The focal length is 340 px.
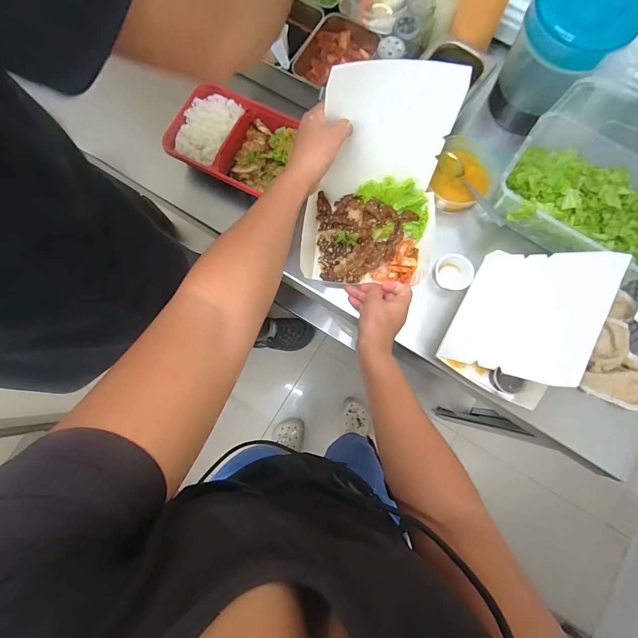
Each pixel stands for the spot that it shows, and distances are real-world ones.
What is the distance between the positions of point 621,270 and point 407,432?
275 millimetres

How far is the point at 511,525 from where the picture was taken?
4.485 ft

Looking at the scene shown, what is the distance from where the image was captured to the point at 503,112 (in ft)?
1.886

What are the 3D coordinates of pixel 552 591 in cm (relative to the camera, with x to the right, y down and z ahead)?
(85.2, 99.8, 120.3)

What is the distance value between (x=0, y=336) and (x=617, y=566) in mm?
1674

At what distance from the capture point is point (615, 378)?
1.536 feet

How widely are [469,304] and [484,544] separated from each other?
0.299 m

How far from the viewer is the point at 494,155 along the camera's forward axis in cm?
60.9

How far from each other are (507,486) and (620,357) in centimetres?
121.7

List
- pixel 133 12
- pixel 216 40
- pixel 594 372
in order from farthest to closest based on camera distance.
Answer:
pixel 594 372, pixel 216 40, pixel 133 12

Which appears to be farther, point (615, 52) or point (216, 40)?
point (615, 52)

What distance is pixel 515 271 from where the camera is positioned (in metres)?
0.446

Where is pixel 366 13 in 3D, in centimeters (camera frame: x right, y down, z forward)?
(7.9, -50.2, 58.2)

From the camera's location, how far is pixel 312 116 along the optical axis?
398mm

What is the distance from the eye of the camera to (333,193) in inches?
20.91

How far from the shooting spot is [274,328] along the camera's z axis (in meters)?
1.231

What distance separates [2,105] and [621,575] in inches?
69.08

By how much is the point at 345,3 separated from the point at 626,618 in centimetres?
174.6

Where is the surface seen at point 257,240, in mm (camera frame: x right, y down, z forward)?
(-58, -73, 325)

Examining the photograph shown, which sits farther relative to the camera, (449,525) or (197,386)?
(449,525)

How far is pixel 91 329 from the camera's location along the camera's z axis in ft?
1.473

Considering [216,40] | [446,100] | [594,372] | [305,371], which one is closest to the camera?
[216,40]

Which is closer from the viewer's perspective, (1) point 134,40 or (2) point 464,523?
(1) point 134,40
